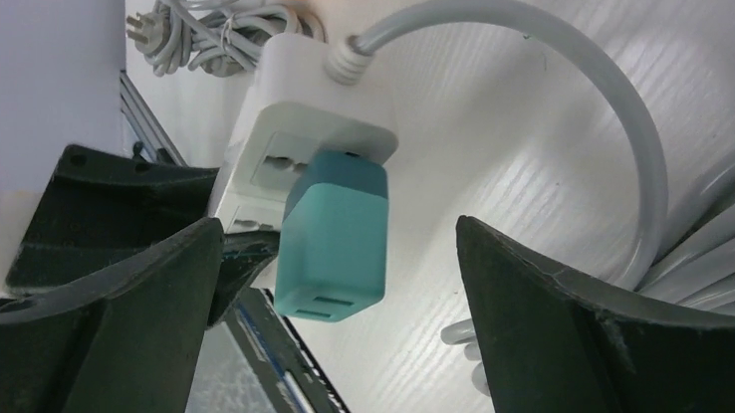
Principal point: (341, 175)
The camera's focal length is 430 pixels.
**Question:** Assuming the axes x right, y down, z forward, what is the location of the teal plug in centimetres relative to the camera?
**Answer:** (-0.2, 1.9, 12.8)

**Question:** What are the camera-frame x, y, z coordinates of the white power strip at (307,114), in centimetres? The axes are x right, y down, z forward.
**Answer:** (-1.0, -1.8, 12.9)

